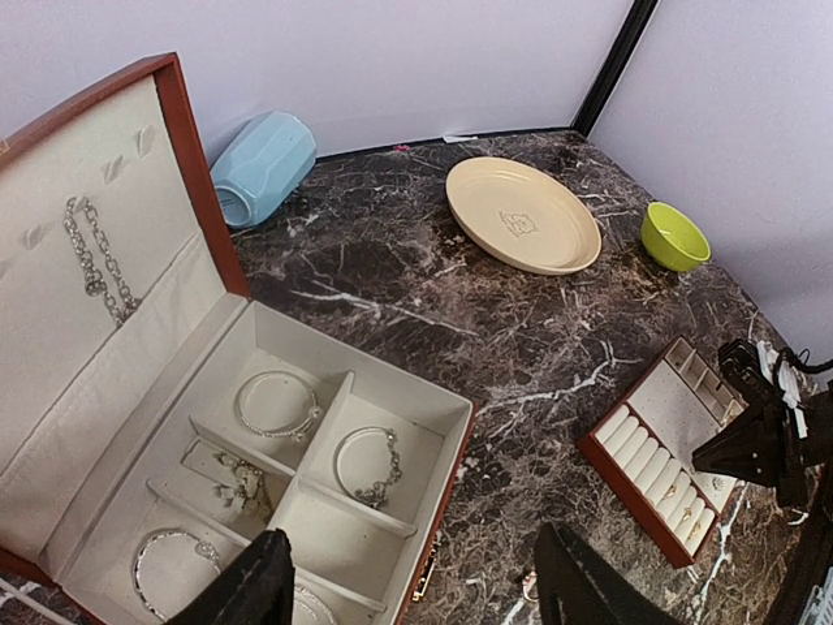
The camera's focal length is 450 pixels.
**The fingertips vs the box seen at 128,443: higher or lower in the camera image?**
lower

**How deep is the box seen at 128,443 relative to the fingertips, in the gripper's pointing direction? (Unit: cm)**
10.3

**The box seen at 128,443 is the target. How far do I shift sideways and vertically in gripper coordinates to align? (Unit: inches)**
left: 6.4, then down: 2.7

